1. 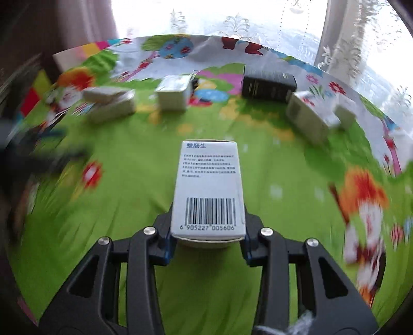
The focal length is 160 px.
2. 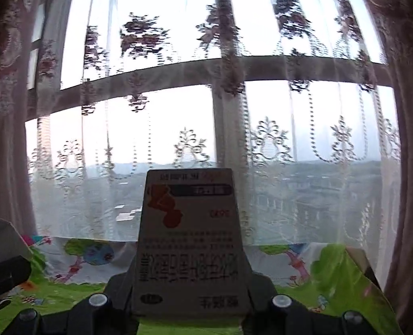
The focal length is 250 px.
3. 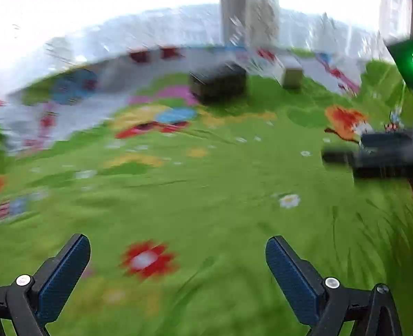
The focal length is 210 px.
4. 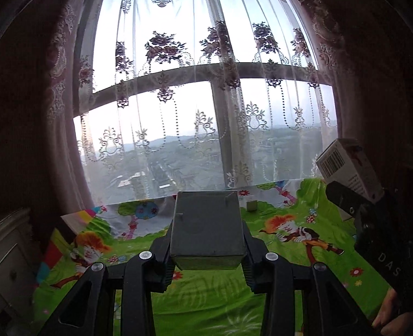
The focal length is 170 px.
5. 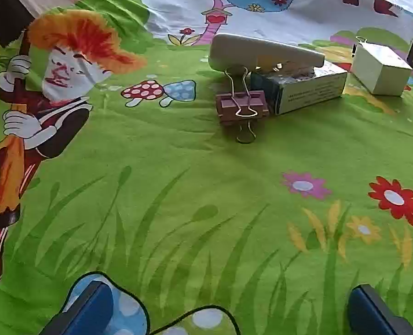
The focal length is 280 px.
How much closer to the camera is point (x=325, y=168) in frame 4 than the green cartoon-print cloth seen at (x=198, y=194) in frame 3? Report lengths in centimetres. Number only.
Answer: 5.7
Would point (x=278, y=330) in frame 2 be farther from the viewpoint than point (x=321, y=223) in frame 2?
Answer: no
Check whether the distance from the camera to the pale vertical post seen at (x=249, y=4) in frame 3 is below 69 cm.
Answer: yes
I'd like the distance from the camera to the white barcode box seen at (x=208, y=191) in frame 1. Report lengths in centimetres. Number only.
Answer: 8.7
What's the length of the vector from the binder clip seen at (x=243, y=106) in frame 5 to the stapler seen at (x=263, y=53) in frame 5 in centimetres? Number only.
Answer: 4.6
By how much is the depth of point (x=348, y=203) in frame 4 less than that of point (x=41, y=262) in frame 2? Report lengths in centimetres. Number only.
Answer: 44.5
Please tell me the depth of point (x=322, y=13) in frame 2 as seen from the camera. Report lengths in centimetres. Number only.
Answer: 61.4
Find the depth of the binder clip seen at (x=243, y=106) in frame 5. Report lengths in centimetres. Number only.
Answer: 17.2
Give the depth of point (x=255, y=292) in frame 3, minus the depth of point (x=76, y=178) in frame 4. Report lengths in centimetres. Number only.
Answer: -37.6
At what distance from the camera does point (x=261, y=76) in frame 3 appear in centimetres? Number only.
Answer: 37.2
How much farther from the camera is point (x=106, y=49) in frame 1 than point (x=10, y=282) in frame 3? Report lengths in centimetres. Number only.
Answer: 19.6
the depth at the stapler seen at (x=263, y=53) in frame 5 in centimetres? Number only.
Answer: 18.3
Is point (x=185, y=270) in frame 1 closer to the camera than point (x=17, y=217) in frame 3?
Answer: yes
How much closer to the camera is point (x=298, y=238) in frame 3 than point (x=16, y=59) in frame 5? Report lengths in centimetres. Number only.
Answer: 5.2
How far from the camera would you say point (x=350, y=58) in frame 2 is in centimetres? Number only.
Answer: 60.8
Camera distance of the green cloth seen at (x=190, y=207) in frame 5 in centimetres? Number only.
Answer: 14.2
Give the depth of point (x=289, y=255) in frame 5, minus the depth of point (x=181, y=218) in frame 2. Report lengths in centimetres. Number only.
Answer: 2.2
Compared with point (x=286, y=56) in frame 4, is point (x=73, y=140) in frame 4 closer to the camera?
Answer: yes
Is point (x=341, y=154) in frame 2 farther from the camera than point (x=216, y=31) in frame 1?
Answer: yes
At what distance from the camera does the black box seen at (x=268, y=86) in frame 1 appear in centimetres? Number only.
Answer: 20.4
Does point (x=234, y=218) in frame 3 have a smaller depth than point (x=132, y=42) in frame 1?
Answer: yes
